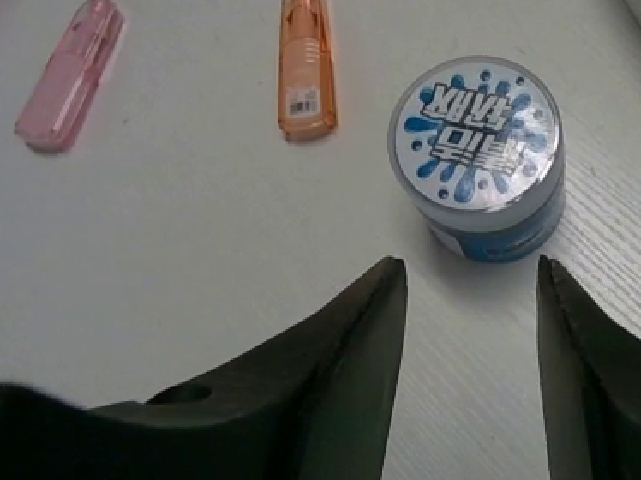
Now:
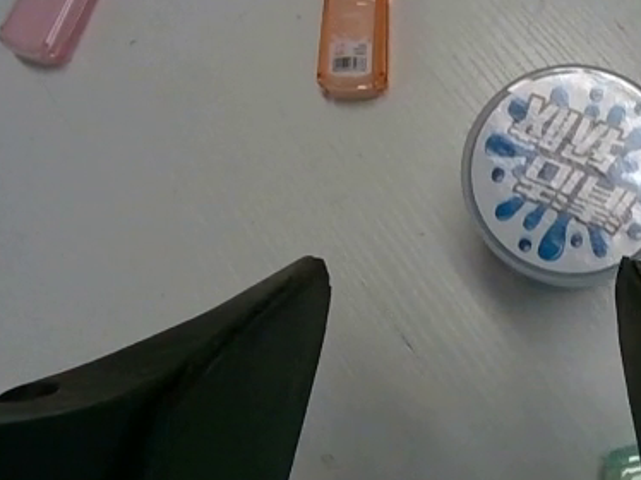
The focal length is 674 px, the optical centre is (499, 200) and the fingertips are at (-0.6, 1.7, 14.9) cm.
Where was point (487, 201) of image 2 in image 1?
[410, 166]
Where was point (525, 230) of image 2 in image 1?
[442, 183]
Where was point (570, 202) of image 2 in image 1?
[474, 156]
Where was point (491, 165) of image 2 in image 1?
[410, 139]
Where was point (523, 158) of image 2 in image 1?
[435, 130]
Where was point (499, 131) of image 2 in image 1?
[414, 113]
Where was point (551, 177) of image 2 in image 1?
[457, 141]
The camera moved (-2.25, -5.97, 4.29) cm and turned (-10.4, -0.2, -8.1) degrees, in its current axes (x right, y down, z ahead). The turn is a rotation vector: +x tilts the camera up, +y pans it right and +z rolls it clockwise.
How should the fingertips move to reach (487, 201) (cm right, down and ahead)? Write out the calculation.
In image 1: (410, 166)
Lens distortion: small
With the camera's turn undone = (410, 166) rotated by (10.4, 0.2, 8.1) degrees = (425, 29)
Shift in y = 29 - 201 = -172 px
Pixels from centre = 29 - 200 = -171 px
Depth = (focal length * move down - pixels from centre * move ahead) / shift = (674 * (-5.97) - (-171) * 4.29) / (-172) = (-4023.78 - (-733.59)) / (-172) = -3290.19 / (-172) = 19.1 cm
Right of the camera = (x - centre x) * depth / focal length = (487 - 499) * 19.1 / 674 = -0.3 cm
Down from the camera = (y - centre y) * depth / focal length = (201 - 200) * 19.1 / 674 = 0.0 cm
Offset = (right, down, depth) - fingertips = (-0.3, 0.0, 19.1) - (-0.6, 1.7, 14.9) = (0.3, -1.7, 4.2) cm
If I closed now, would that point be between the fingertips? no
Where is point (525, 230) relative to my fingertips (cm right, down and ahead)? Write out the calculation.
In image 1: (442, 183)
Lens distortion: small
With the camera's turn undone = (442, 183) rotated by (10.4, 0.2, 8.1) degrees = (455, 51)
Shift in y = 51 - 230 = -179 px
Pixels from centre = 51 - 200 = -149 px
Depth = (focal length * move down - pixels from centre * move ahead) / shift = (674 * (-5.97) - (-149) * 4.29) / (-179) = (-4023.78 - (-639.21)) / (-179) = -3384.57 / (-179) = 18.9 cm
Right of the camera = (x - centre x) * depth / focal length = (525 - 499) * 18.9 / 674 = 0.7 cm
Down from the camera = (y - centre y) * depth / focal length = (230 - 200) * 18.9 / 674 = 0.8 cm
Offset = (right, down, depth) - fingertips = (0.7, 0.8, 18.9) - (-0.6, 1.7, 14.9) = (1.3, -0.9, 4.0) cm
If I closed now, would that point be between the fingertips? no
